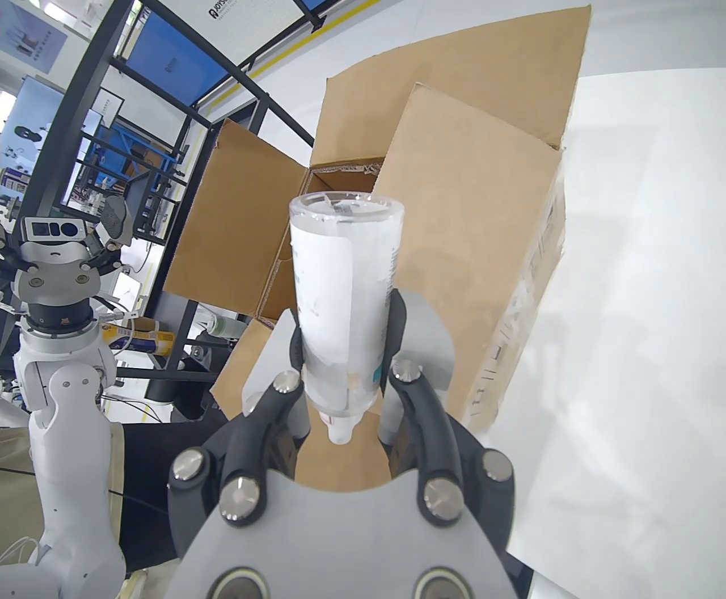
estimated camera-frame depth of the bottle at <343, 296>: 9.2 centimeters
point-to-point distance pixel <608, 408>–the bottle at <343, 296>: 33.2 centimeters
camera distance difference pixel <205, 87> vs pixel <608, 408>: 275.8 centimeters
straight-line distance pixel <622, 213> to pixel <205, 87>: 414.6 centimeters
